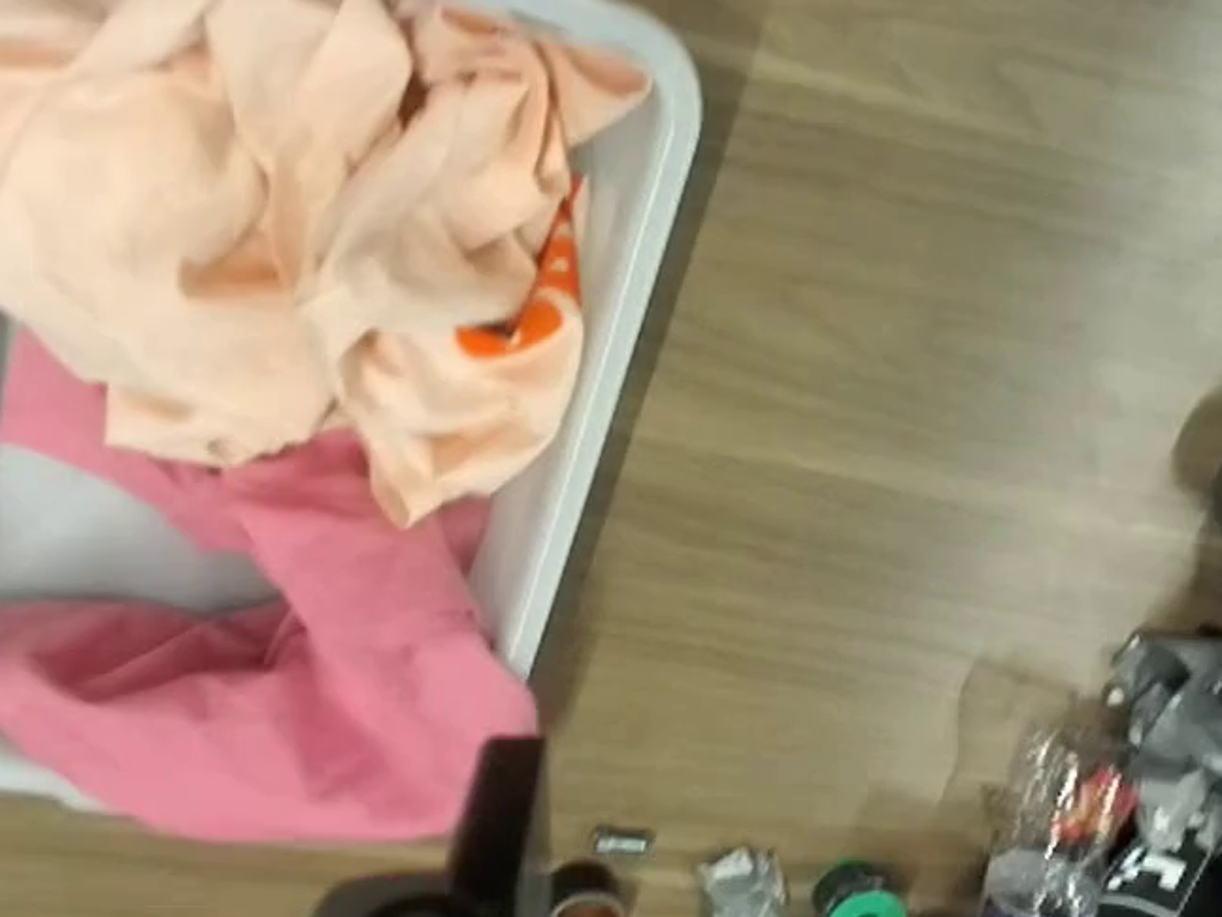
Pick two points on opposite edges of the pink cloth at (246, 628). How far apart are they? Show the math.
True size ≈ 17.2 cm
Edges: (184, 835), (302, 445)
Size in the image = √((302 - 184)² + (835 - 445)²) = 407 px
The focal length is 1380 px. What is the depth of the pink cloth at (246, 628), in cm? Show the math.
Depth = focal length × true size / size in the image = 1380 × 17.2 / 407 = 58.3 cm
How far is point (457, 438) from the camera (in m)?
0.54
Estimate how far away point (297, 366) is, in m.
0.53
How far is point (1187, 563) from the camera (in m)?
0.75
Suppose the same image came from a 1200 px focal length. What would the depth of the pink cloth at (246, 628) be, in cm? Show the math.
Depth = focal length × true size / size in the image = 1200 × 17.2 / 407 = 50.7 cm
